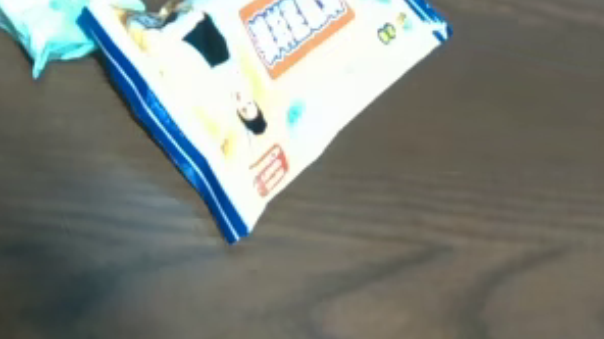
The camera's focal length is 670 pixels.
Please tell me the depth of point (90, 41) as seen from the camera. Answer: ~0.332 m
Point (107, 264) — depth? Answer: ~0.293 m
How far apart are point (90, 41) and point (329, 231) in real space, point to point? Answer: ~0.158 m
From this vantage point, how far off is point (98, 21)? Answer: ~0.317 m
Find the distance between point (43, 23) and the camera. Answer: ~0.317 m
